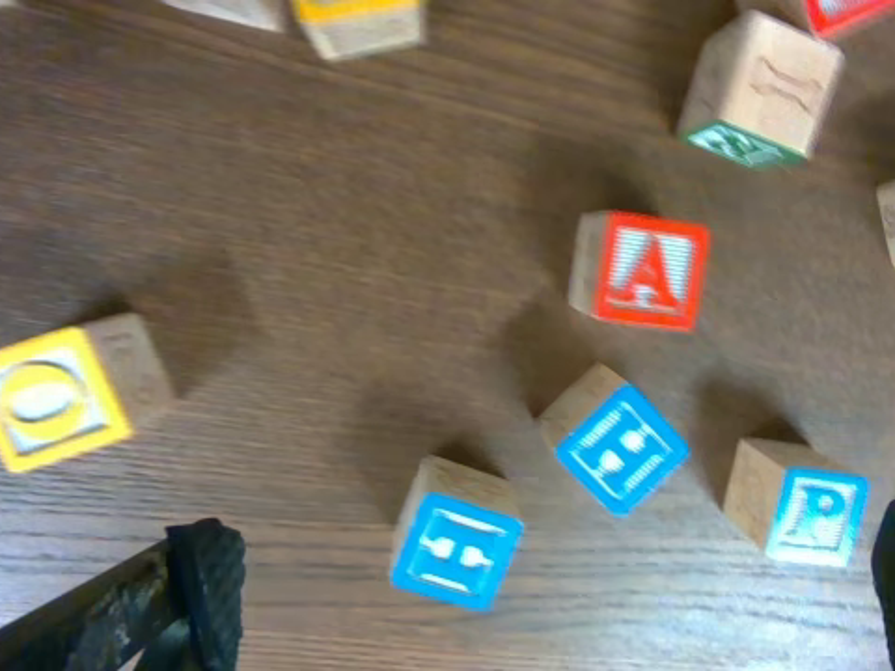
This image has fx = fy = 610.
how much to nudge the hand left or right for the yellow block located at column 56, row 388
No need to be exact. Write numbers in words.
five inches to the left
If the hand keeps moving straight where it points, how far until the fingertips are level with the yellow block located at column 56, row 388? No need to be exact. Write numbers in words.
two inches
